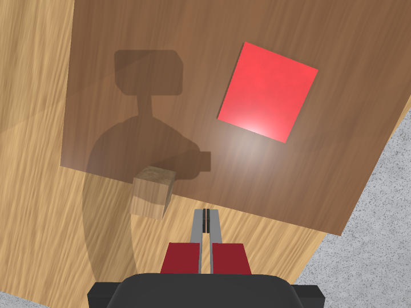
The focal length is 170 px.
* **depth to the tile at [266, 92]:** 19.3 centimeters
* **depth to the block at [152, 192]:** 17.9 centimeters
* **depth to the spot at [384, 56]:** 18.9 centimeters
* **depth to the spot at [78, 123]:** 20.9 centimeters
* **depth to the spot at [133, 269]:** 25.4 centimeters
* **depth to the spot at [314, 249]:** 24.2 centimeters
